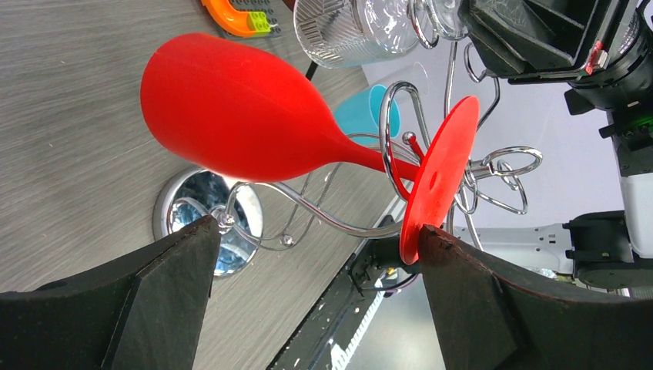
> Report the depth value at point (637, 194).
31.6 cm
> Depth estimate for point (534, 65), please.
21.9 cm
> By what amount is point (22, 187) deeper than point (450, 283)?
18.8 cm
> From where the camera is, is point (128, 301) the more distant one compared to point (239, 239)?
no
> What is the depth value of point (520, 263)?
51.5 cm
> What is the distance between point (128, 301) and point (239, 239), measured point to point?
38.1 cm
